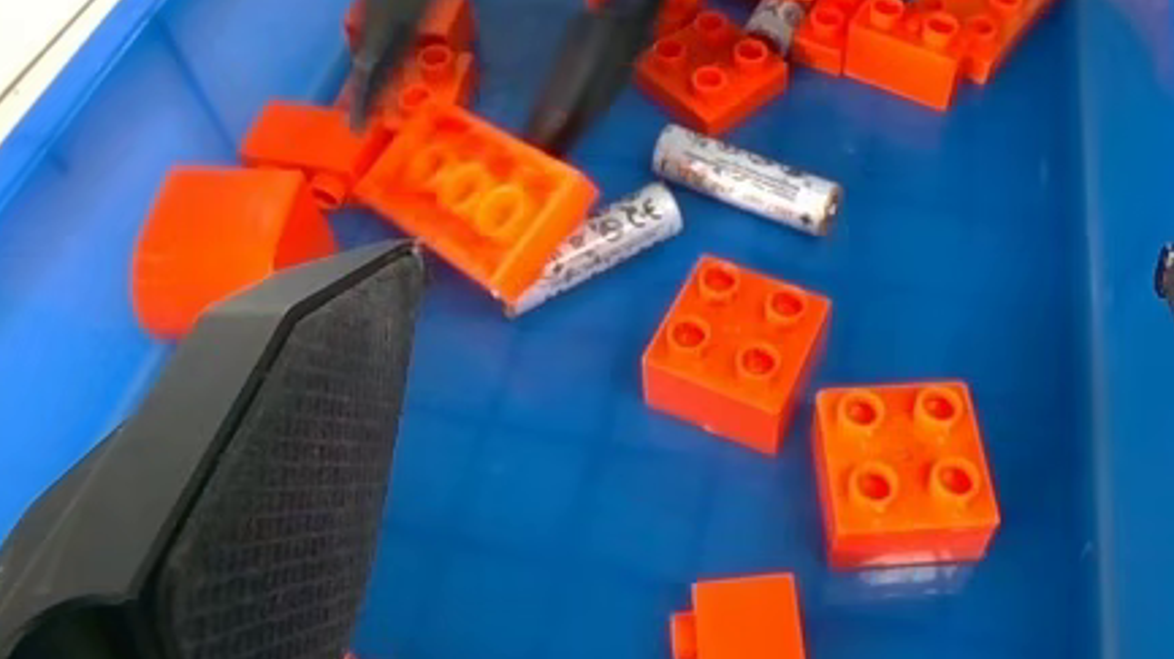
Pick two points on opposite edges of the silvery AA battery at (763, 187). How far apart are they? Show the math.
True size ≈ 4.6 cm
Opposite edges: (654, 147), (835, 213)
Size in pixels = √((835 − 654)² + (213 − 147)²) = 193 px
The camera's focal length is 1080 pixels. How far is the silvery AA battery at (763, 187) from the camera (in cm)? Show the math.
Distance from the camera = focal length × true size ÷ size in pixels = 1080 × 4.6 ÷ 193 = 25.7 cm
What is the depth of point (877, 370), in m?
0.232
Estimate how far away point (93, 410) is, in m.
0.218
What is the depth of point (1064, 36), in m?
0.294
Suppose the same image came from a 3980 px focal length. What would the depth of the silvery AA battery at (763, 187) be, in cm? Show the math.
Distance from the camera = focal length × true size ÷ size in pixels = 3980 × 4.6 ÷ 193 = 94.9 cm
